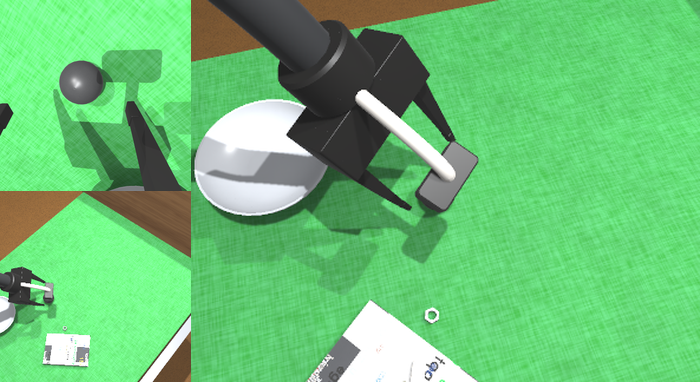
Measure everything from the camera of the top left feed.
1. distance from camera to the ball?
Approximately 13 cm.
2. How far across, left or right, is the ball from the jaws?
Right 1 cm.
